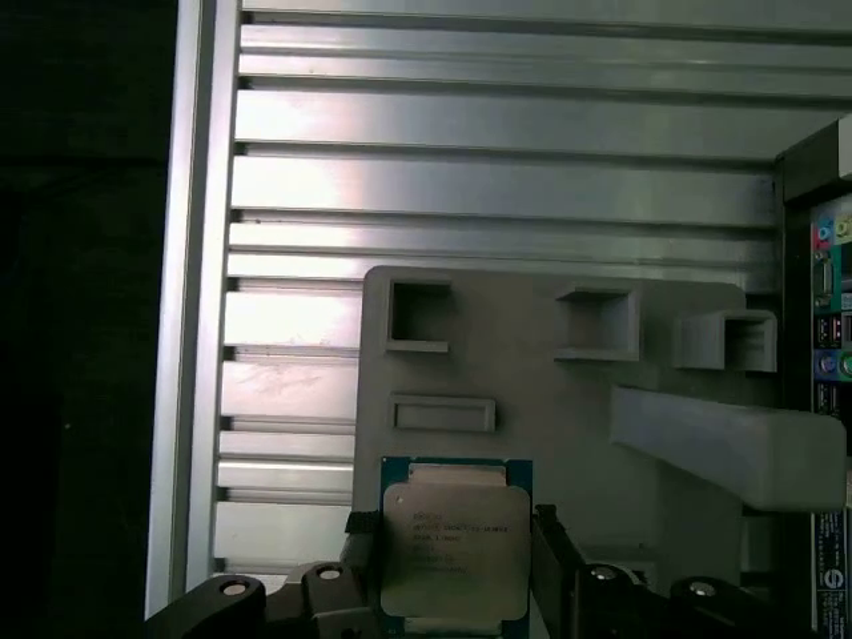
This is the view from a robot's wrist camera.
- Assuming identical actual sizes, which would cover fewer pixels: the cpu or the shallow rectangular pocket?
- The shallow rectangular pocket
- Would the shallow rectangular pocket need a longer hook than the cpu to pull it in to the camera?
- Yes
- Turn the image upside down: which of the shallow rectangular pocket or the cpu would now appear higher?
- The cpu
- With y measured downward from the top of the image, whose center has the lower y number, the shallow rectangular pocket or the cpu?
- The shallow rectangular pocket
